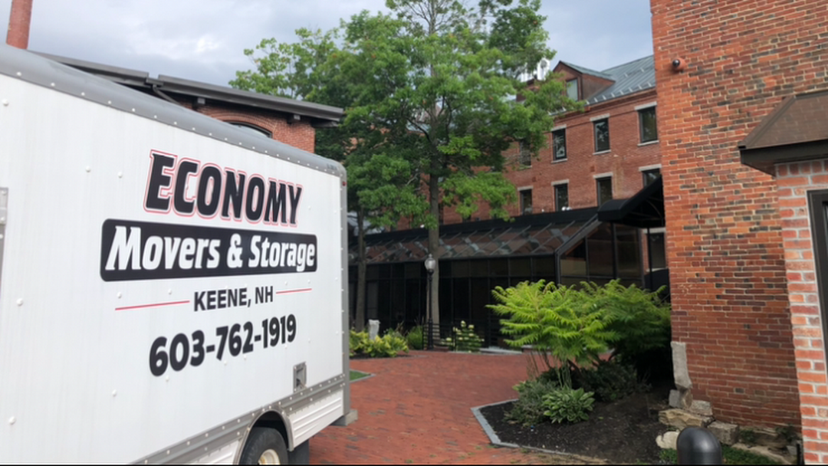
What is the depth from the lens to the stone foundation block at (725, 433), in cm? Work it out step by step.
Edges: (707, 428), (738, 435)
Physical size across the view ≈ 36.7 cm
Apparent size = sqrt((738 - 707)^2 + (435 - 428)^2) = 32 px
Focal length ≈ 570 px
Distance from the camera = focal length * physical size / apparent size = 570 * 36.7 / 32 = 653.7 cm
